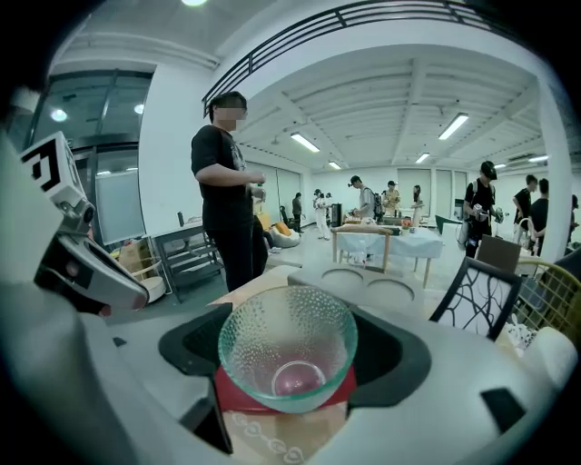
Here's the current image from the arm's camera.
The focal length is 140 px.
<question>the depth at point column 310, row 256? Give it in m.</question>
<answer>about 2.861 meters</answer>
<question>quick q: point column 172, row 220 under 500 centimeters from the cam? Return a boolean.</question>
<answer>true</answer>
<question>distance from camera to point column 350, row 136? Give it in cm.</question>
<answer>about 283.6 centimeters</answer>
